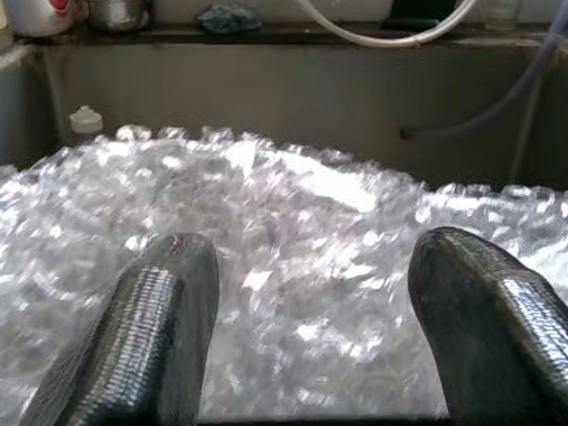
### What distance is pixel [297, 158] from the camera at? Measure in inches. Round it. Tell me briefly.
The z-distance from the camera to pixel [297, 158] is 6 in.

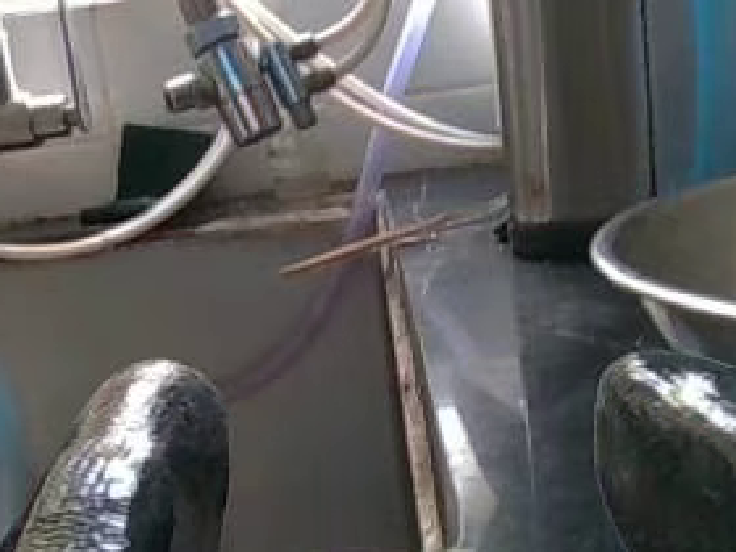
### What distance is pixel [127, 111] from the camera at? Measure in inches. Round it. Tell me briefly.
The z-distance from the camera to pixel [127, 111] is 25 in.

